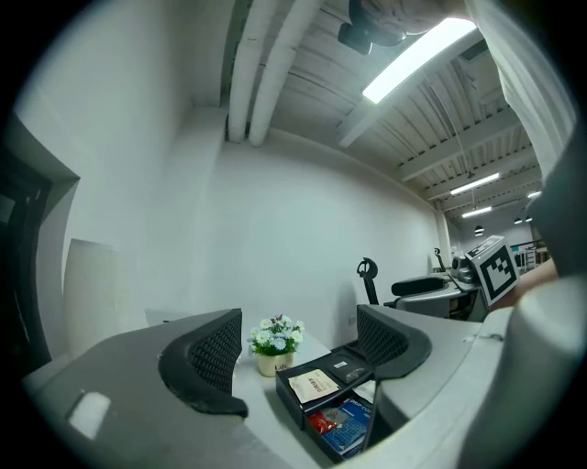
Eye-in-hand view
From the lens, the spot at (283, 208) is about 4.3 feet away.
Out of the spot at (256, 299) and the spot at (330, 169), closest to the camera is the spot at (256, 299).
The spot at (412, 196) sits 8.3 feet from the camera.
Comparing the spot at (349, 247) and the spot at (376, 191), the more distant object is the spot at (376, 191).
Measured in 3D, the distance from the spot at (412, 196) to the spot at (256, 299) is 11.9 feet.
The camera is separated from the spot at (281, 107) by 4.2 feet.
